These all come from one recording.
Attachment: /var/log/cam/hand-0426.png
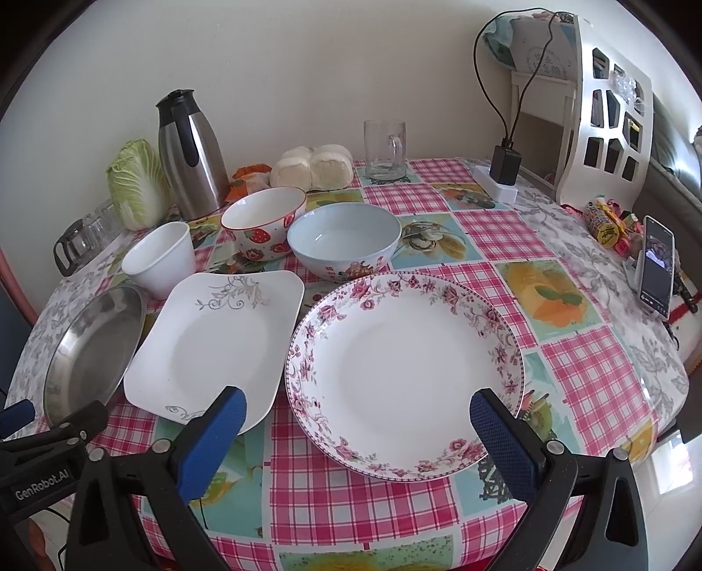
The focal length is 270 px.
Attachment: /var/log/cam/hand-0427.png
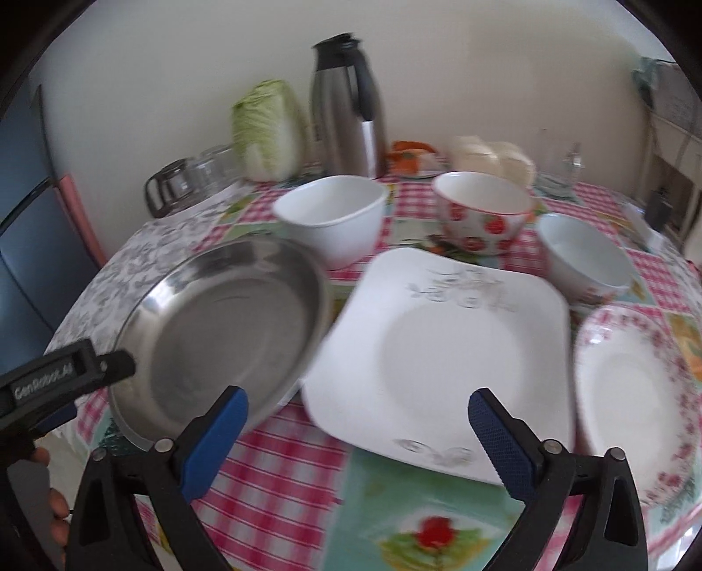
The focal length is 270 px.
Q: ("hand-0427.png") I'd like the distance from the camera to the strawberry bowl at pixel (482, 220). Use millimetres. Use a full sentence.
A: Along the camera's viewing axis, the strawberry bowl at pixel (482, 220) is 214 mm out.
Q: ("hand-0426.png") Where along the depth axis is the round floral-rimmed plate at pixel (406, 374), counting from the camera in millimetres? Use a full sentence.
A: The round floral-rimmed plate at pixel (406, 374) appears at a camera distance of 207 mm.
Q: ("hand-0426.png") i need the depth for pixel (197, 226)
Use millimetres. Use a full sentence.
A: The distance between the lens and pixel (197, 226) is 428 mm.
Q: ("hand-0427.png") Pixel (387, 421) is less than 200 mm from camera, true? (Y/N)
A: Y.
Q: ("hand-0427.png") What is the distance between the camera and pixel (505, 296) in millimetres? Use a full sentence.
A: Pixel (505, 296) lies at roughly 199 mm from the camera.
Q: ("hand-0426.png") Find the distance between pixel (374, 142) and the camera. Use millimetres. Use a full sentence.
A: From the look of it, pixel (374, 142) is 435 mm from the camera.
